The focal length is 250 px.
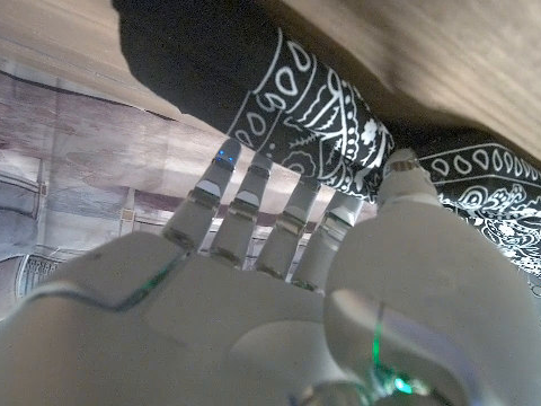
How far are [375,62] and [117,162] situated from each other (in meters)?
0.626

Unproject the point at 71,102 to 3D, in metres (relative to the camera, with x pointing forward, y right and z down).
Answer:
(0.561, -0.426, -0.199)

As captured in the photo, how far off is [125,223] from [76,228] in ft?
0.346

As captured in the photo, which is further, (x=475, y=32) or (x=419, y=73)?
(x=419, y=73)

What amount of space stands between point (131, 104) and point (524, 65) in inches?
25.04

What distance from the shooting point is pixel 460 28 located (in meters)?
0.069

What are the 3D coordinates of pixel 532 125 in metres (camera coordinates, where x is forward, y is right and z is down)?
(0.107, 0.115, -0.031)

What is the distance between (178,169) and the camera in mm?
610

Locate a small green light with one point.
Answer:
[374, 349]

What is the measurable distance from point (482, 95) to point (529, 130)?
1.56 inches

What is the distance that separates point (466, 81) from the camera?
9.1 centimetres

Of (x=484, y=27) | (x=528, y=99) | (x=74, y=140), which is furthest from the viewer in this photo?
(x=74, y=140)

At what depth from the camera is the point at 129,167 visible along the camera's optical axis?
23.27 inches

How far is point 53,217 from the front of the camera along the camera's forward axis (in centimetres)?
58.2

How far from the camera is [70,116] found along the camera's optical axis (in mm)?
565

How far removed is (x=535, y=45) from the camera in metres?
0.067

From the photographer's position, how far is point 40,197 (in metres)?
0.575

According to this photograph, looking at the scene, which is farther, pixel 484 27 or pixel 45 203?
pixel 45 203
